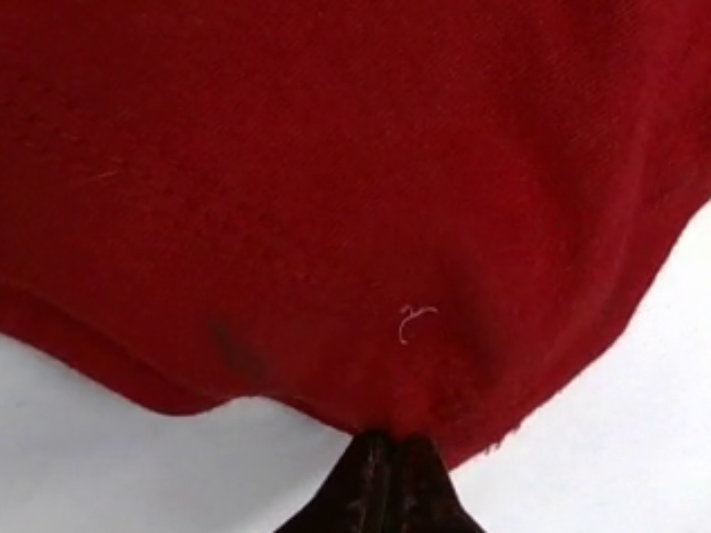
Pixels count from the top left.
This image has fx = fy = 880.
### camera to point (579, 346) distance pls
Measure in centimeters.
Somewhere near 16.0 centimeters.

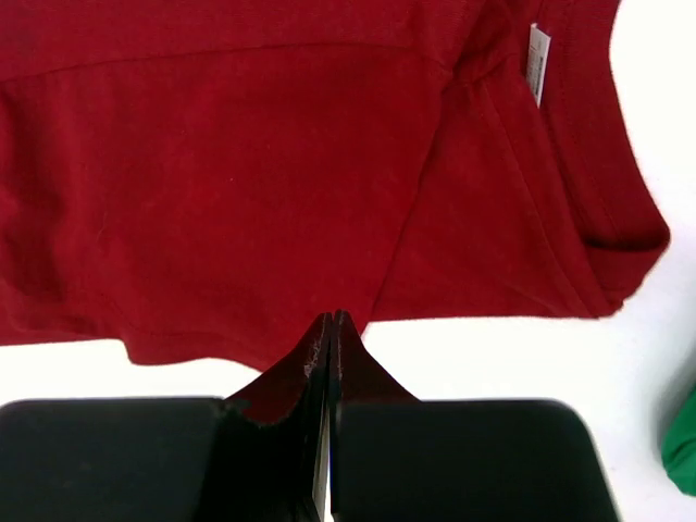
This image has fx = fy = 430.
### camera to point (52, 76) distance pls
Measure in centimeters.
Somewhere near 17.9 centimeters.

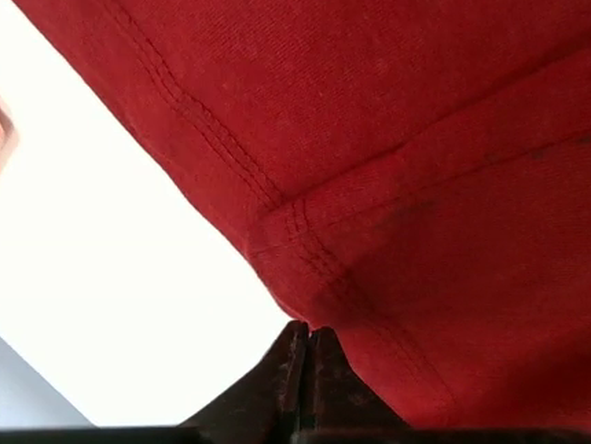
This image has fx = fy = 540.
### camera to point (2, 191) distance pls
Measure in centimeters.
Somewhere near 23.8 centimeters.

